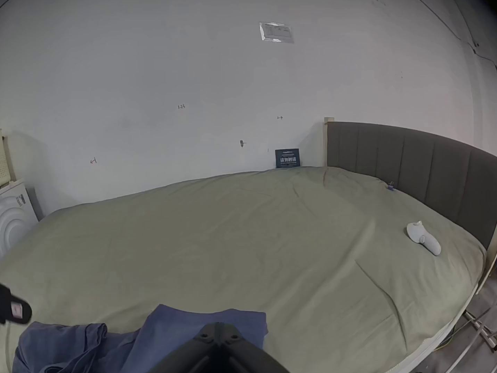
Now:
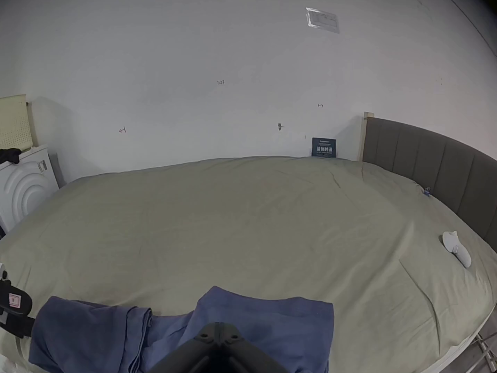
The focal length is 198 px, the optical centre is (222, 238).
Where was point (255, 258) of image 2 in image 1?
[206, 276]
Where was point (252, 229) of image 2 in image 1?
[206, 248]
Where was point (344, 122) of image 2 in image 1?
[306, 131]
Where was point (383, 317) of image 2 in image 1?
[333, 319]
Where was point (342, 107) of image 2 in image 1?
[302, 116]
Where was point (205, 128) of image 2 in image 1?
[171, 153]
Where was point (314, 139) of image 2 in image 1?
[277, 151]
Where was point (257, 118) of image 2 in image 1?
[220, 138]
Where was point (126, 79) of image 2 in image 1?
[94, 111]
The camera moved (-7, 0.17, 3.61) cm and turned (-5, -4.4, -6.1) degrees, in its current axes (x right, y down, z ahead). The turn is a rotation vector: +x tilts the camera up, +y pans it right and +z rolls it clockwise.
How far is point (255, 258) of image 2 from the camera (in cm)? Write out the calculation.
In image 1: (206, 276)
Lens distortion: small
Corrected for the turn = (206, 276) rotated by (5, 4.4, 6.1) degrees = (218, 257)
Parallax in x = 218 - 255 = -37 px
Pixels from centre = 218 - 222 = -4 px
Depth = (focal length * move right - pixels from centre * move ahead) / parallax = (198 * (-7) - (-4) * 3.61) / (-37) = (-1386 - (-14.44)) / (-37) = -1371.56 / (-37) = 37.1 cm
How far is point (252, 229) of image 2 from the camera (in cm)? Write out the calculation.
In image 1: (206, 248)
Lens distortion: small
Corrected for the turn = (206, 248) rotated by (5, 4.4, 6.1) degrees = (221, 230)
Parallax in x = 221 - 252 = -31 px
Pixels from centre = 221 - 222 = -1 px
Depth = (focal length * move right - pixels from centre * move ahead) / parallax = (198 * (-7) - (-1) * 3.61) / (-31) = (-1386 - (-3.61)) / (-31) = -1382.39 / (-31) = 44.6 cm
